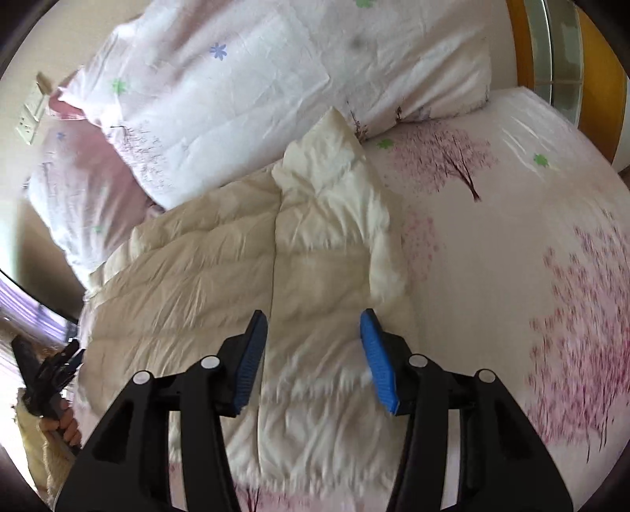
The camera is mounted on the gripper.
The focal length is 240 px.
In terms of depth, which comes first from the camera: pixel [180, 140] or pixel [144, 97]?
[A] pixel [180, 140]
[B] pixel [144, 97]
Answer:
B
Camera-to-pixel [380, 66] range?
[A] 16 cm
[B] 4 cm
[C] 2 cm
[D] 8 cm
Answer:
A
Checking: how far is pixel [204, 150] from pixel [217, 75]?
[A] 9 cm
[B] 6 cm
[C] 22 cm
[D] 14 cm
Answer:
A
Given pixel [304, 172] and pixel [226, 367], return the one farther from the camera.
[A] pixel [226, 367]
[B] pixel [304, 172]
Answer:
B
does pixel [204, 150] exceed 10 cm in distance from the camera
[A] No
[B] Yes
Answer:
B
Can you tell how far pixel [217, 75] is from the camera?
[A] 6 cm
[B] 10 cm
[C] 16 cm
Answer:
C
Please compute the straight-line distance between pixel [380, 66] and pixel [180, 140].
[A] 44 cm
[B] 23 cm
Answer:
B
